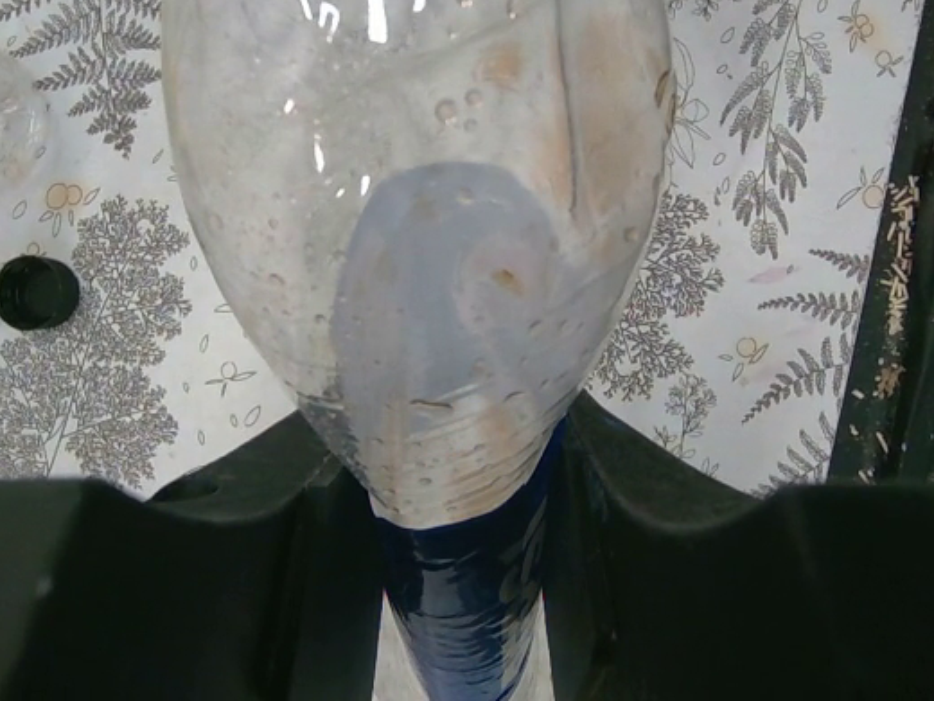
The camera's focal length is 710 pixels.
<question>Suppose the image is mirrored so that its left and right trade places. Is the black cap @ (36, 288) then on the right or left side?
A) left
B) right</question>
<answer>B</answer>
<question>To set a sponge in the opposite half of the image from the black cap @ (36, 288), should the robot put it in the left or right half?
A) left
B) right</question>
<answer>B</answer>
